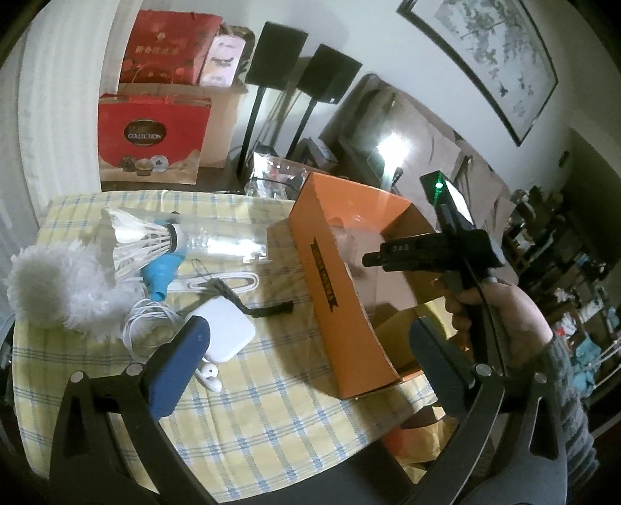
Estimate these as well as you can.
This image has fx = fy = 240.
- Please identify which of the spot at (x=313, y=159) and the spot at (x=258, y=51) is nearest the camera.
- The spot at (x=258, y=51).
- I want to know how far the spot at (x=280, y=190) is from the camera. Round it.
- About 0.70 m.
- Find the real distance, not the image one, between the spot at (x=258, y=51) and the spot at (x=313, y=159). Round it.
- About 0.56 m.
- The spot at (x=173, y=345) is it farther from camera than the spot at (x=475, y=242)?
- No.
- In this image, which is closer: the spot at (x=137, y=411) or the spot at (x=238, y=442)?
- The spot at (x=137, y=411).
